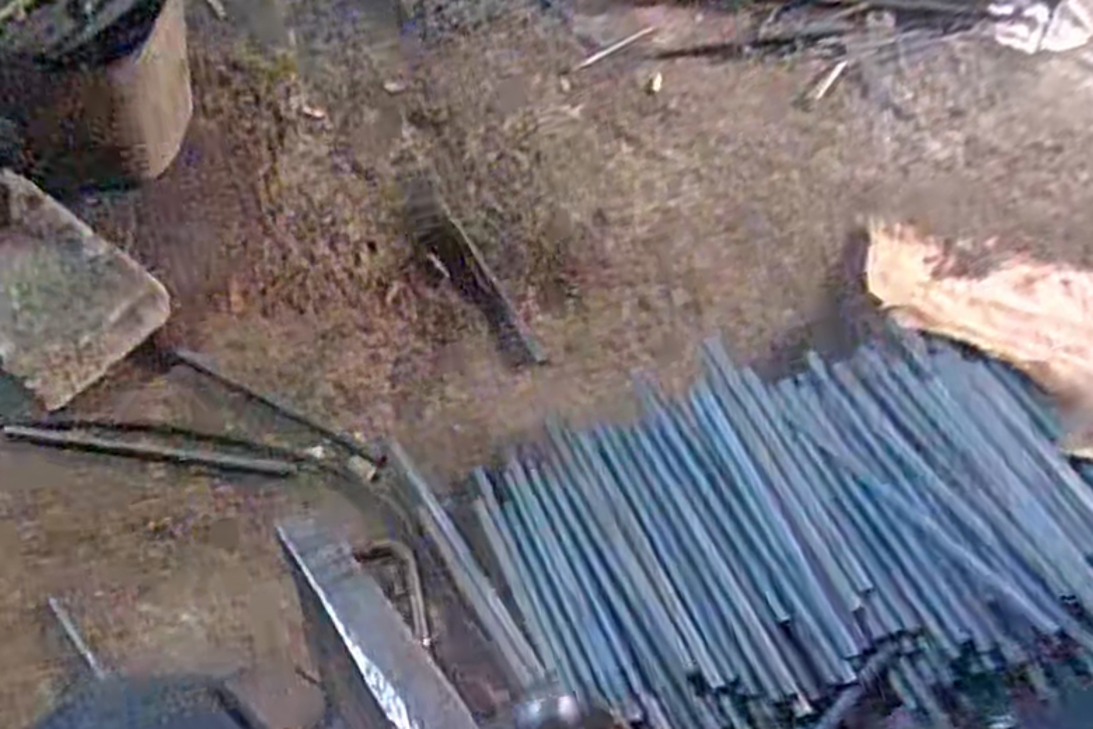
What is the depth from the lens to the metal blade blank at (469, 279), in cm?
138.3
